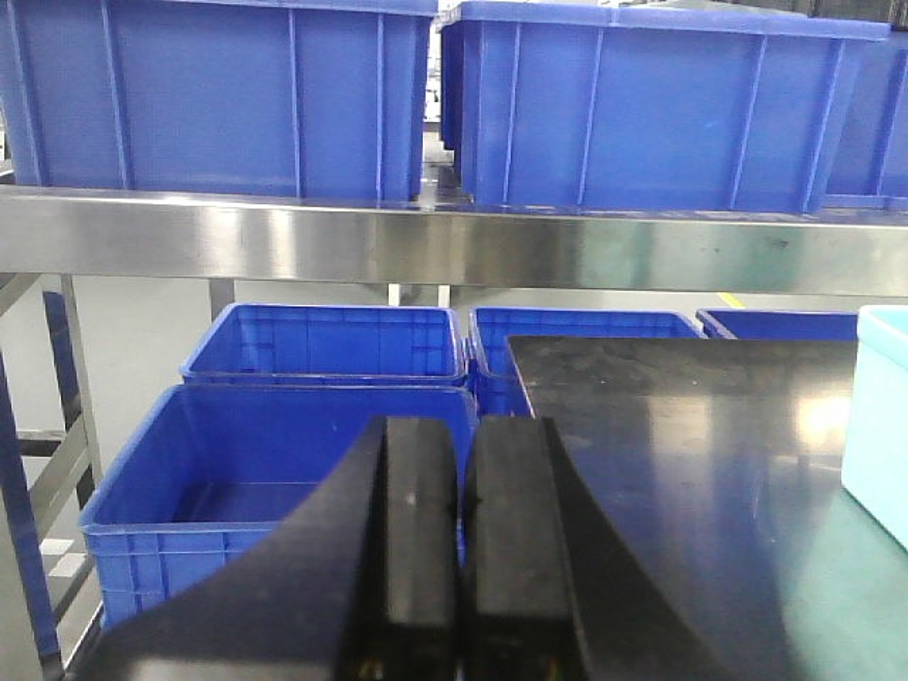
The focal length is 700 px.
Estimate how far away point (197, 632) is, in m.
0.062
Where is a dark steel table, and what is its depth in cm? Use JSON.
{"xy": [683, 456], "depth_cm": 41.4}
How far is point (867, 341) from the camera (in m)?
0.349
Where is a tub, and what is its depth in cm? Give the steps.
Position in the image: (881, 413)
Edges: (874, 307), (874, 518)
Span in pixels = 518 - 307 = 211 px
True span ≈ 10.7 cm
Depth = focal length · true span / span in pixels = 700 · 10.7 / 211 = 35.5 cm
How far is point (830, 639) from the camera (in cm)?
28.9
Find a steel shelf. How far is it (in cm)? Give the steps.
Position in the image: (355, 240)
Edges: (452, 284), (454, 212)
Span in pixels = √((454 - 452)² + (284 - 212)²) = 72 px
True span ≈ 5.8 cm
Depth = focal length · true span / span in pixels = 700 · 5.8 / 72 = 56.4 cm
